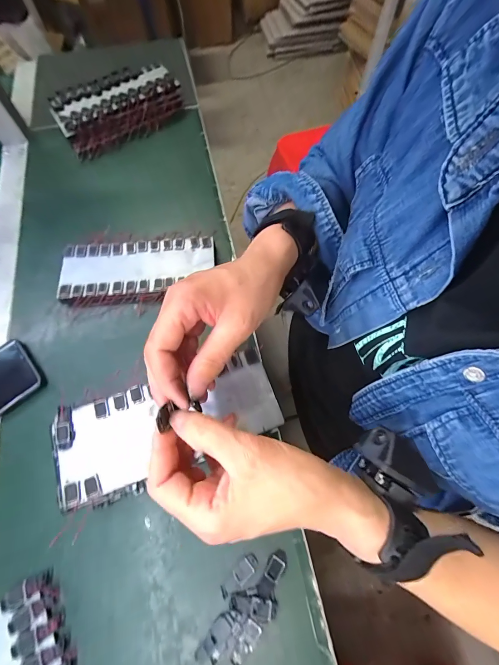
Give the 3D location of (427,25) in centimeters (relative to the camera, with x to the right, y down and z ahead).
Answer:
(12.1, -21.0, 20.7)

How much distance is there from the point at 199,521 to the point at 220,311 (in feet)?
0.428

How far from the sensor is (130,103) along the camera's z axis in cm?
51.1

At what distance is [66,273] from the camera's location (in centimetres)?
39.4

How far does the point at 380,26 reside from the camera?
1165mm

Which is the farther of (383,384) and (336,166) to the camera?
(336,166)

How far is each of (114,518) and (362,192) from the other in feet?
1.282

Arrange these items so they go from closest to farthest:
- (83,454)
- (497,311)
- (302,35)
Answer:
(497,311) → (83,454) → (302,35)

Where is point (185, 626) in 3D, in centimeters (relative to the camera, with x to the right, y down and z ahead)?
(-5.6, 26.0, 26.9)

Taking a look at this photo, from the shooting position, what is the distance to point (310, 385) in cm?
45.8

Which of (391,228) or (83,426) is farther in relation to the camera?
(83,426)

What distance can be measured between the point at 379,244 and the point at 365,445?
0.155 metres

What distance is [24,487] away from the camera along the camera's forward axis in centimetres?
31.3

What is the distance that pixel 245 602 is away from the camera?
27.3 cm

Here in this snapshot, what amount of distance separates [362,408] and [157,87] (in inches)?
23.72

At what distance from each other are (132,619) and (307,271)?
0.351 m

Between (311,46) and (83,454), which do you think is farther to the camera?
(311,46)

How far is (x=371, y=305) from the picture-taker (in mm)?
256

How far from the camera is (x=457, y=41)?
185 millimetres

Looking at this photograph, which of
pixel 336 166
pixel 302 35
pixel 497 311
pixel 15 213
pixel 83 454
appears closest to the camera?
pixel 497 311

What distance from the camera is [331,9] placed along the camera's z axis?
6.203 feet

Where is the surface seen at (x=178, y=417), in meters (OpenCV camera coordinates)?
(-0.048, 0.057, 0.203)

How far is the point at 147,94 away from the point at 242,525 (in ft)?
2.106
